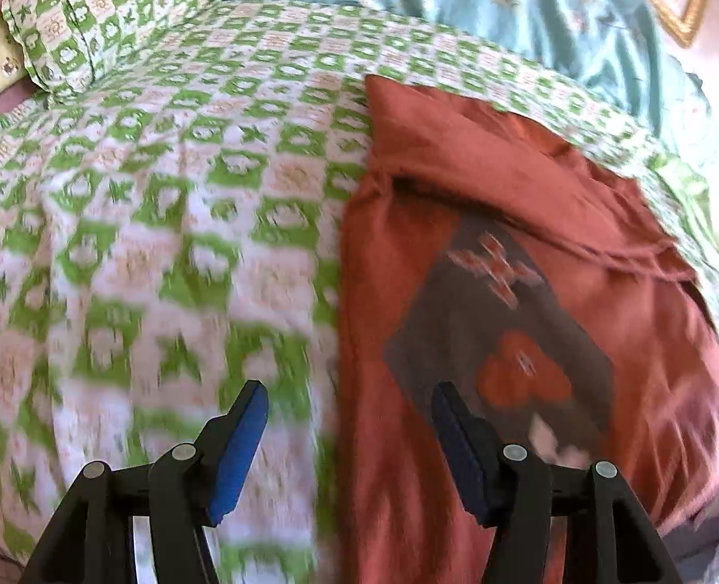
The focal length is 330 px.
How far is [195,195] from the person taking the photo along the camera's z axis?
0.187 meters

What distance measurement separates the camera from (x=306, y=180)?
22.1 cm

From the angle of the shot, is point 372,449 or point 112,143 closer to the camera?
point 372,449

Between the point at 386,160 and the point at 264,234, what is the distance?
0.099m

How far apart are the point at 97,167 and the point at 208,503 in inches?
9.77

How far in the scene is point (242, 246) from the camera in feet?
0.572

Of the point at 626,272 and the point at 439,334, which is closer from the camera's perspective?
the point at 439,334

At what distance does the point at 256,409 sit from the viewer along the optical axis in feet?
0.327

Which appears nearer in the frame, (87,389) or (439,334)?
(87,389)

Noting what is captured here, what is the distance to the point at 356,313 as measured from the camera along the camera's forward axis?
0.525ft

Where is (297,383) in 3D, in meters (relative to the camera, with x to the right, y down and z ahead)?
(-0.027, 0.040, 0.139)

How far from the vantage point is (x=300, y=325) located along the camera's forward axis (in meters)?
0.157

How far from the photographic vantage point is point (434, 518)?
11.3cm

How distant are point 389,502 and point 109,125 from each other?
34.8 centimetres

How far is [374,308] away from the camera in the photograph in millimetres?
163

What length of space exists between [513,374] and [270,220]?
0.543ft

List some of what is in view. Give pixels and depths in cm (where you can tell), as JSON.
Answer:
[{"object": "small rust-orange sweater", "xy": [490, 197], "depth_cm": 22.4}, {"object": "green-and-white checked bedspread", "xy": [141, 209], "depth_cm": 17.0}, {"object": "checked pillow", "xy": [103, 10]}]

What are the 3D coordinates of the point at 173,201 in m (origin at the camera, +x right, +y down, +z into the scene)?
(-0.116, -0.057, 0.179)
